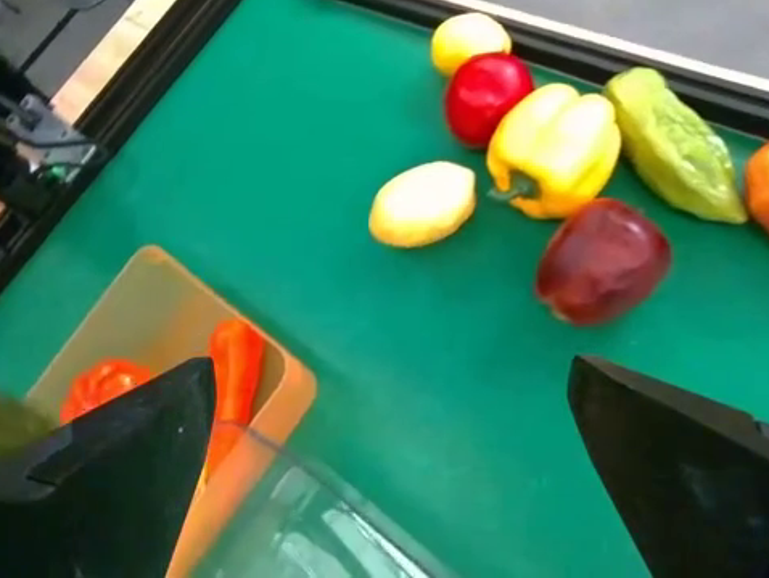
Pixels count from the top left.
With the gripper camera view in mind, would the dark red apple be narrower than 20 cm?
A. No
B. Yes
B. Yes

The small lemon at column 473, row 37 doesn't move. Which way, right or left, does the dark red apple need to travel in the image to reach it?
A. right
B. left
B. left

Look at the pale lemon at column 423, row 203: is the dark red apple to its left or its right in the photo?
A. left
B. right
B. right

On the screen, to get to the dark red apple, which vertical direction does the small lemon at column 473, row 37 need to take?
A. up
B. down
B. down

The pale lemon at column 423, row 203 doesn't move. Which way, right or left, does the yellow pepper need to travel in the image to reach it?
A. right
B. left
B. left

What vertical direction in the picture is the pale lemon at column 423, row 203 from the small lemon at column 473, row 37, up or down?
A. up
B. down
B. down

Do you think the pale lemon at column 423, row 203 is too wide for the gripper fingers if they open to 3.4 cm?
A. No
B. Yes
B. Yes

